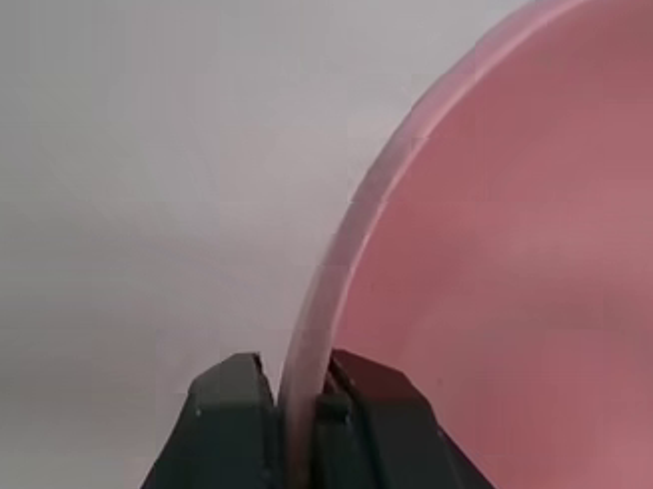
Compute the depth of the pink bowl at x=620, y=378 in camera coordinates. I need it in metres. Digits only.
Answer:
0.142
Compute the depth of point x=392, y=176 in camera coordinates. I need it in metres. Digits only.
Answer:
0.083
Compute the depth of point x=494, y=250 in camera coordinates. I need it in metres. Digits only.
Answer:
0.127
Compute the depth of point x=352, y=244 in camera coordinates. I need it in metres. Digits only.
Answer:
0.083
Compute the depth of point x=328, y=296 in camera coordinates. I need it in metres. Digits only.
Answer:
0.082
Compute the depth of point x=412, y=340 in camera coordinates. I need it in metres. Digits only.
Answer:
0.122
